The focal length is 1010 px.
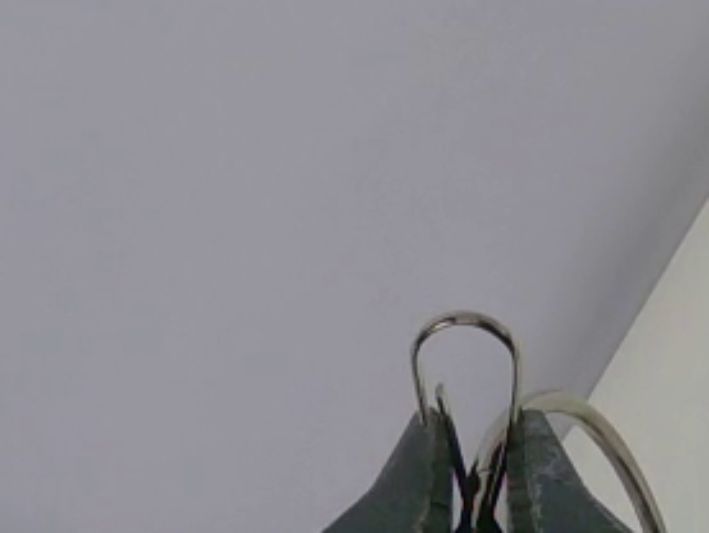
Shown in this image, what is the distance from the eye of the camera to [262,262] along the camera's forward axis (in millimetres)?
713

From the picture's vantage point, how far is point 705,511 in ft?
1.798

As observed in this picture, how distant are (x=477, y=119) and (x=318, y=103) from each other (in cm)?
10.7

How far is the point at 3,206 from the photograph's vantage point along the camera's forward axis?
691 mm

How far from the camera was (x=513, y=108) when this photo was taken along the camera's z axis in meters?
0.681

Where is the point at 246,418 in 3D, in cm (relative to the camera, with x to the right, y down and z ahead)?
(-7.8, 11.3, 75.6)

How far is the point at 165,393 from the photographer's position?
0.745 m

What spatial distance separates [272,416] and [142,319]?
0.118m

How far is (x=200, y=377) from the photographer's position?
0.742 meters

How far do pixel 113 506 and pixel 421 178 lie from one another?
1.114ft

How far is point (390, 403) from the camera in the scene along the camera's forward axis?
2.485 ft

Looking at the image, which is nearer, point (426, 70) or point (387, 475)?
point (387, 475)

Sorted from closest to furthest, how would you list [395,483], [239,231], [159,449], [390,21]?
[395,483], [390,21], [239,231], [159,449]

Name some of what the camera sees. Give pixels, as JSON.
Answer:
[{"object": "keyring", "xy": [467, 316]}]

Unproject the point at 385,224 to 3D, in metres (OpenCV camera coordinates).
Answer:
(0.023, -0.029, 0.706)

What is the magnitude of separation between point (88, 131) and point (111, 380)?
179 mm

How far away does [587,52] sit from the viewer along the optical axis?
67.0cm
